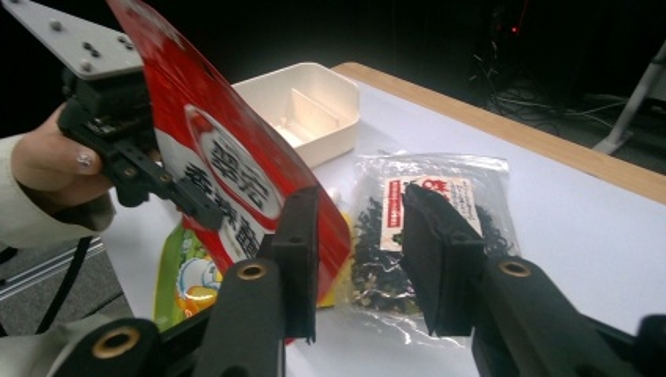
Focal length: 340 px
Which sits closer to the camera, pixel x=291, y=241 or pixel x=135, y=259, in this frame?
Pixel x=291, y=241.
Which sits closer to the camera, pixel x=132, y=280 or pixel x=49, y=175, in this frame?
Pixel x=49, y=175.
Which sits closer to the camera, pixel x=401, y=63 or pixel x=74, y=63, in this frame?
Pixel x=74, y=63.
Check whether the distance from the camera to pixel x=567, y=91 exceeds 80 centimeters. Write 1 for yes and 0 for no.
1
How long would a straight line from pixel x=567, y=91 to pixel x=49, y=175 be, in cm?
Roughly 198.9 centimeters.
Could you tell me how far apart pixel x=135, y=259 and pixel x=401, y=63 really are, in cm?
Roughly 165.2 centimeters.
